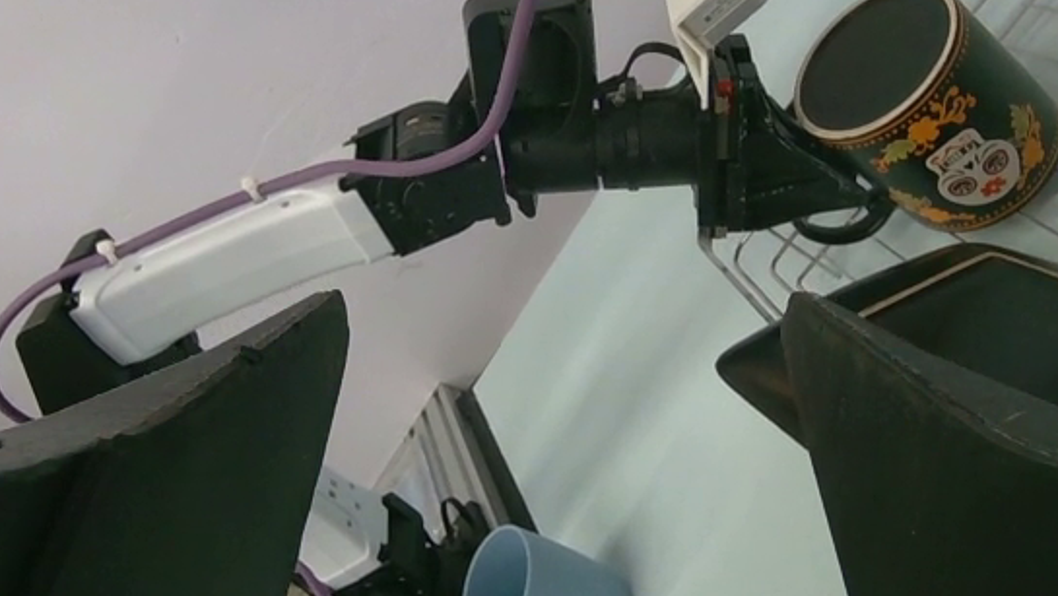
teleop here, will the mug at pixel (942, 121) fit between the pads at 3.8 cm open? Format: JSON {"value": false}
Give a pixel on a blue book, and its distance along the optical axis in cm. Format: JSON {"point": null, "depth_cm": null}
